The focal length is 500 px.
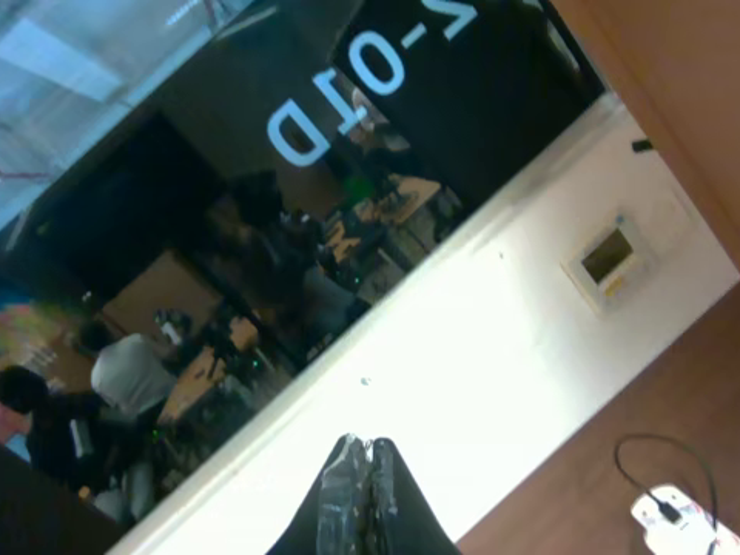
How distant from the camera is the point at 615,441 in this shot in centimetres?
77.8

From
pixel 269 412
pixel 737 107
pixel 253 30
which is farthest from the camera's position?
pixel 269 412

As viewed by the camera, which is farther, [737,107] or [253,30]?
[253,30]

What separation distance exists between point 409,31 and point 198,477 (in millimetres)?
725

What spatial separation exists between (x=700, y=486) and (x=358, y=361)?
48.2 centimetres

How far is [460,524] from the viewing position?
848 mm

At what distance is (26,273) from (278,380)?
43.2 centimetres

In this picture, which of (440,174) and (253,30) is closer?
(253,30)

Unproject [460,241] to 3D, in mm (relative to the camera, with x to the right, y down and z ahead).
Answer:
(138, -55, 767)

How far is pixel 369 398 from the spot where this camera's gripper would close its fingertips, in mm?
684

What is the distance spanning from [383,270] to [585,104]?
41.5 centimetres

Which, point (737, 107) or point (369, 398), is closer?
point (737, 107)

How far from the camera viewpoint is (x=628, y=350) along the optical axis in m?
0.841

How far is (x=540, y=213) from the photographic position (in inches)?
29.77

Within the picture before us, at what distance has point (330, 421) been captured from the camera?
0.758 m

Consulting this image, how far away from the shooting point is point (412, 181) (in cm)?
76.4

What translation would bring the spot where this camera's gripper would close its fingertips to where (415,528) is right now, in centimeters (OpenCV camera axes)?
(0.6, -0.5, -3.5)

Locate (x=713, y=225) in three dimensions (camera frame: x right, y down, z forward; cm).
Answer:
(55.6, -8.4, 80.3)

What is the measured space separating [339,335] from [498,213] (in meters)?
0.309

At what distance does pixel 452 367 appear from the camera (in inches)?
30.72

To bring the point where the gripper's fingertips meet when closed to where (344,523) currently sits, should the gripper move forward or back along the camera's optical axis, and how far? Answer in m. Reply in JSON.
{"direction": "back", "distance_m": 0.033}

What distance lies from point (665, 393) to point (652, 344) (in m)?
0.097

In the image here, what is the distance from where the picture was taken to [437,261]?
0.762m

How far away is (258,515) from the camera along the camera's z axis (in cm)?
76.7

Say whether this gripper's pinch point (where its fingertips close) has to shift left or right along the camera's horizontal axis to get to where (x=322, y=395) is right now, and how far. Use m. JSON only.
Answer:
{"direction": "left", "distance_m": 0.070}

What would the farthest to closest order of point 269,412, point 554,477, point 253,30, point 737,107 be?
point 554,477, point 269,412, point 253,30, point 737,107

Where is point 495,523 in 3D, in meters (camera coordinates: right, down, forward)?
(0.206, 0.404, 0.818)
